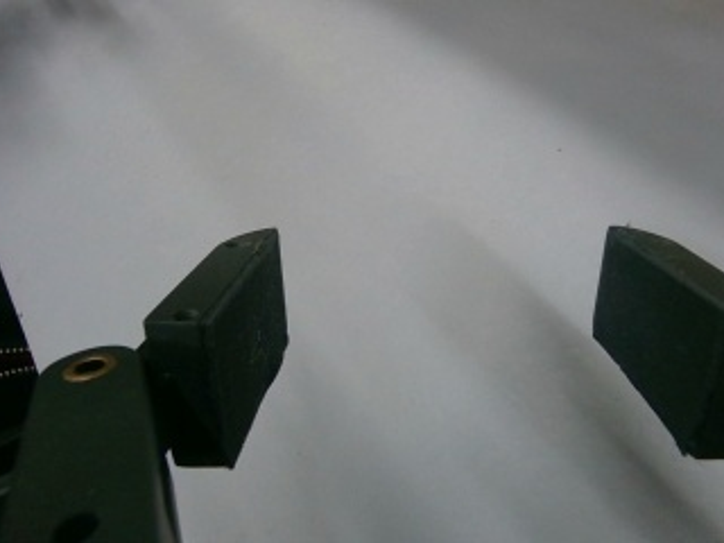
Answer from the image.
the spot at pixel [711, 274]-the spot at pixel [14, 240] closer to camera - the spot at pixel [711, 274]
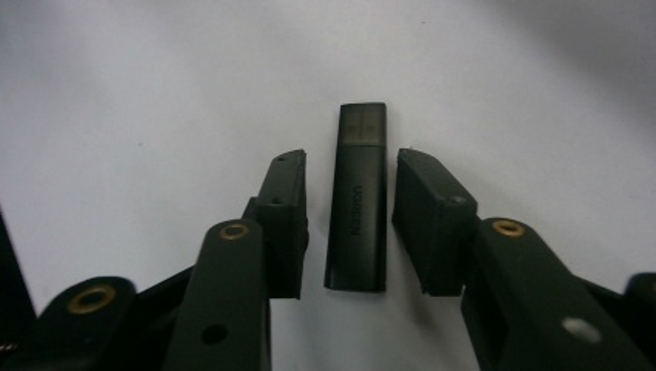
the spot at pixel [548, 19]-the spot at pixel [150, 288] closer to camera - the spot at pixel [150, 288]
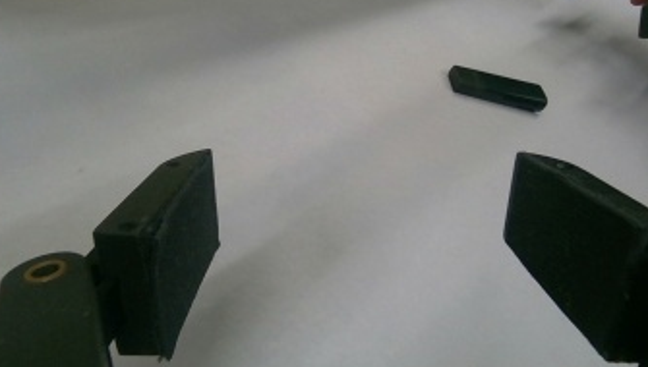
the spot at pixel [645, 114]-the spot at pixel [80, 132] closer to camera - the spot at pixel [80, 132]
